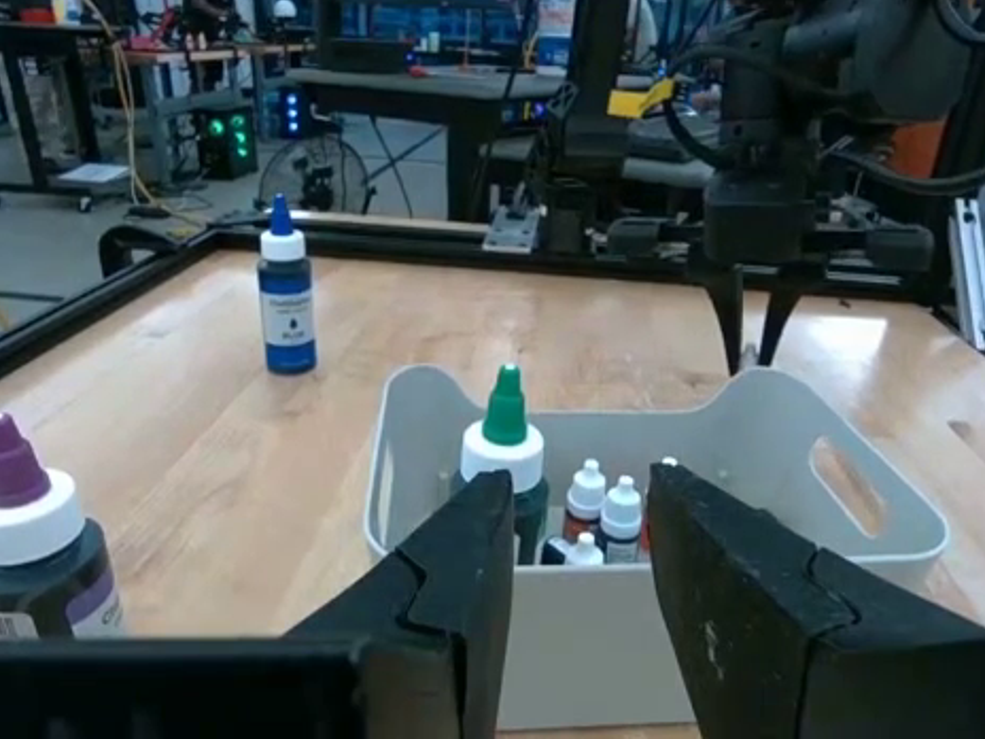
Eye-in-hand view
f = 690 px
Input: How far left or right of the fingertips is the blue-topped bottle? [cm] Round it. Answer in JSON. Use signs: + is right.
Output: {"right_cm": -15}
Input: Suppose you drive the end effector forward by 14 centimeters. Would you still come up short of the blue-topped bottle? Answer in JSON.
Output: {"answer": true}
